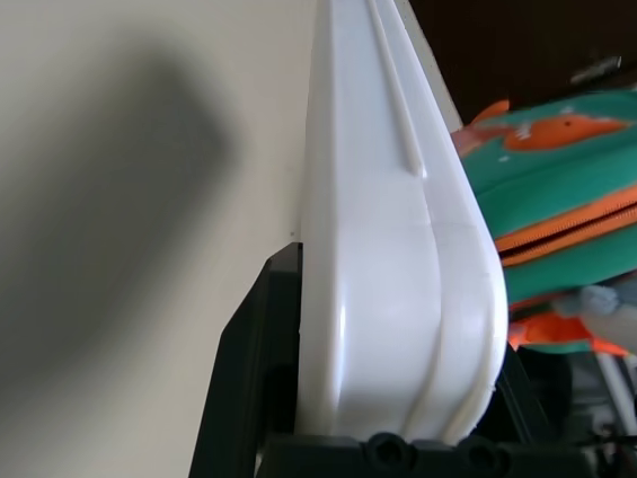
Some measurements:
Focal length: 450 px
can see the case: Yes.
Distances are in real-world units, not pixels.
est. distance pixel (443, 378) to pixel (332, 207): 3.5 centimetres.
sensor-to-pixel (415, 391) distance: 7.2 centimetres.
